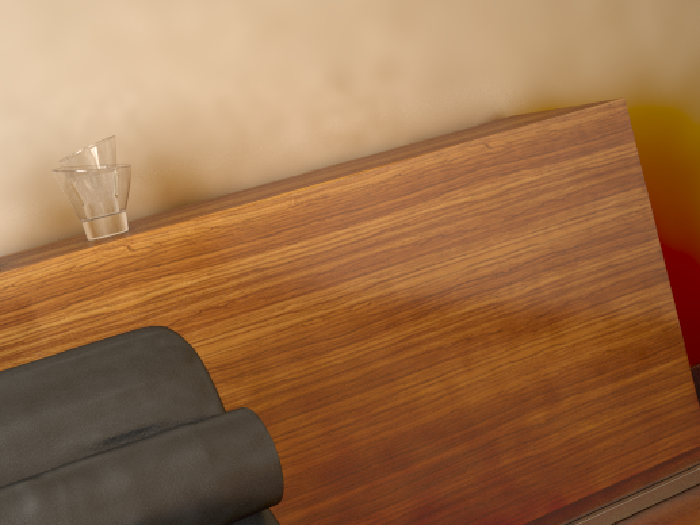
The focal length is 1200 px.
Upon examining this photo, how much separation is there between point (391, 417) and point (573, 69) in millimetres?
1254

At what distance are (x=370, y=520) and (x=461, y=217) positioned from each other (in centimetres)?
65

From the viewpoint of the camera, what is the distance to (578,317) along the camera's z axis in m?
2.72

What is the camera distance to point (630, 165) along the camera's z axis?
2.79m

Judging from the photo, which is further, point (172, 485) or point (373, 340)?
point (373, 340)

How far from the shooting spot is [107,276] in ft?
7.20

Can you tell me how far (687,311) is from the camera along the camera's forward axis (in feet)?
11.4

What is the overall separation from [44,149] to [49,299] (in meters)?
0.55

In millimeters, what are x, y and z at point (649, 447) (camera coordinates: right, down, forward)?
(660, 405, 2813)

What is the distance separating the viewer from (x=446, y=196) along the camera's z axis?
2550mm

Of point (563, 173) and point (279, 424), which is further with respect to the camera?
point (563, 173)

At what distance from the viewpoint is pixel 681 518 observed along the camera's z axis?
273cm

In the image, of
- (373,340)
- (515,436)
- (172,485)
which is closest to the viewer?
(172,485)

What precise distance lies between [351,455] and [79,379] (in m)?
0.93

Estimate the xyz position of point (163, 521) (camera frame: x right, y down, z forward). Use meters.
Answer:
(-0.22, 0.31, 1.45)

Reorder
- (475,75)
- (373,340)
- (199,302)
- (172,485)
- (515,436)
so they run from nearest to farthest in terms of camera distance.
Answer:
(172,485) < (199,302) < (373,340) < (515,436) < (475,75)

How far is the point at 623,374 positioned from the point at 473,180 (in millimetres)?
573

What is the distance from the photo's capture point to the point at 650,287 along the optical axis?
9.24ft

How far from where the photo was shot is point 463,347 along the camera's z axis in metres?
2.57

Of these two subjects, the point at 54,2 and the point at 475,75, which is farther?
the point at 475,75

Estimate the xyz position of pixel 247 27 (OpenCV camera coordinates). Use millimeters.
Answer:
(-242, -558, 2804)

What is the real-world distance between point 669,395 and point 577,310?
0.32 m

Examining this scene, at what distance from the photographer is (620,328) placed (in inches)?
109
